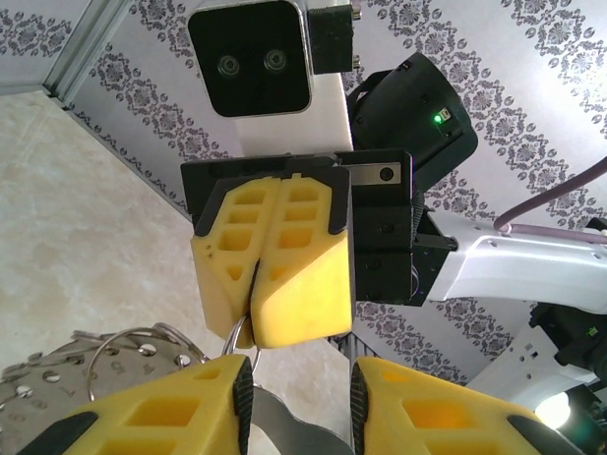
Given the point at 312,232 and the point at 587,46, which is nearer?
the point at 312,232

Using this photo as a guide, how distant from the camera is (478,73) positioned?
24.11 inches

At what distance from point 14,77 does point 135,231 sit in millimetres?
314

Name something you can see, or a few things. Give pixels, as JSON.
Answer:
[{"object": "keyring", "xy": [97, 376]}, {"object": "grey metal strip", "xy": [279, 426]}]

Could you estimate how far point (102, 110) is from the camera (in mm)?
697

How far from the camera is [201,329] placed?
0.511 m

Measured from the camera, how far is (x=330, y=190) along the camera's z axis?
13.8 centimetres

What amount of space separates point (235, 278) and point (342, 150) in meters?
0.089

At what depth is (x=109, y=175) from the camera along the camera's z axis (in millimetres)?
588

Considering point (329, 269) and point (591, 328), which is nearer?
point (329, 269)

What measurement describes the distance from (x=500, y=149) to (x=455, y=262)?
46.7 cm

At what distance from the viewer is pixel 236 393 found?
0.076m

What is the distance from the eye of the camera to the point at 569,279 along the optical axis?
30.3 centimetres

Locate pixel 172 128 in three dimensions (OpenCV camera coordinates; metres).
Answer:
(-0.237, -0.180, 0.698)

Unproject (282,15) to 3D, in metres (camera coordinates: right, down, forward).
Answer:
(-0.007, -0.074, 0.135)

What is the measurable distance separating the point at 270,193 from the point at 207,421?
3.59 inches

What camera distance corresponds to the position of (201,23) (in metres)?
0.138

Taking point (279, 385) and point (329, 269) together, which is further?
point (279, 385)
